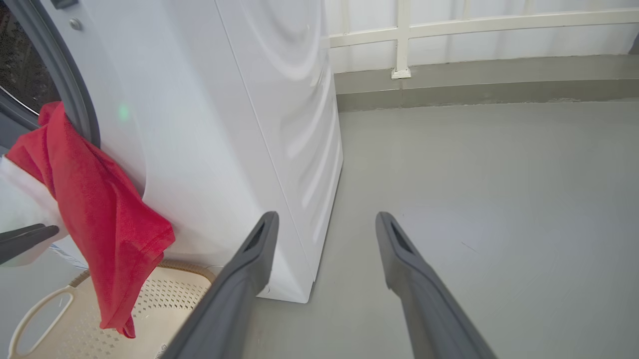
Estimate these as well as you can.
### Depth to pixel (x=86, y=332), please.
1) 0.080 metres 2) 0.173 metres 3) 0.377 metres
3

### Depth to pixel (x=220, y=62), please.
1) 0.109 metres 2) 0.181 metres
2

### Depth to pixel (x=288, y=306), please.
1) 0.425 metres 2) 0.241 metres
1

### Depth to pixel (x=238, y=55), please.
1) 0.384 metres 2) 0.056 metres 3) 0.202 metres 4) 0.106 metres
3

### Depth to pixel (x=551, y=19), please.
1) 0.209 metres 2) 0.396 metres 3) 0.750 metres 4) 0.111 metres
3

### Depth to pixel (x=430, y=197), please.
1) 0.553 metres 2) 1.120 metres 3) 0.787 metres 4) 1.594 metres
1

